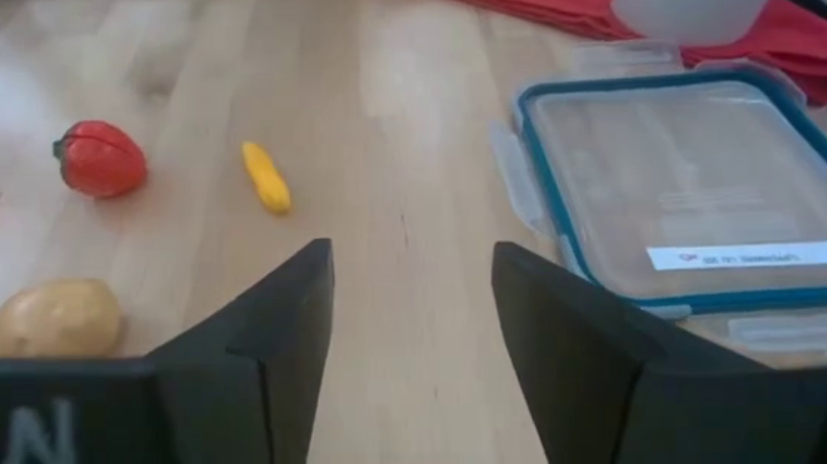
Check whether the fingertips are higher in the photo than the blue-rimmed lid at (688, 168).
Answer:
No.
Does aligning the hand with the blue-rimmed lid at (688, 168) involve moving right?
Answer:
Yes
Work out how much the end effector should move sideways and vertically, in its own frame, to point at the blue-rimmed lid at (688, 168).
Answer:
Shift 174 mm to the right and 26 mm down.
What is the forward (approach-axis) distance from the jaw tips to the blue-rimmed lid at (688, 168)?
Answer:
166 mm more.
